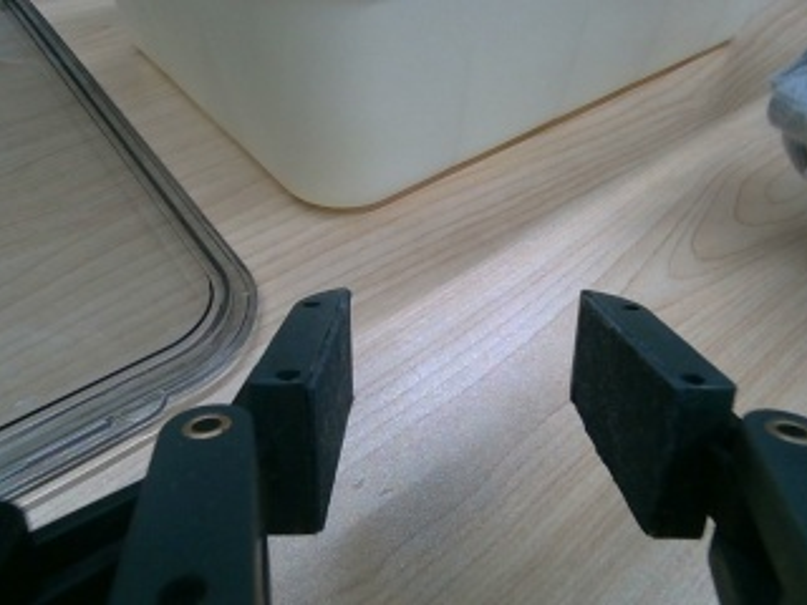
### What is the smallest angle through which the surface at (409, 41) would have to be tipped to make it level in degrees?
89

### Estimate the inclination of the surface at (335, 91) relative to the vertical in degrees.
3

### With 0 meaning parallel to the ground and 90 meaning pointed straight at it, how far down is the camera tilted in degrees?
49

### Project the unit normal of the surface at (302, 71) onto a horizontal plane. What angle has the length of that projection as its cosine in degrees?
5

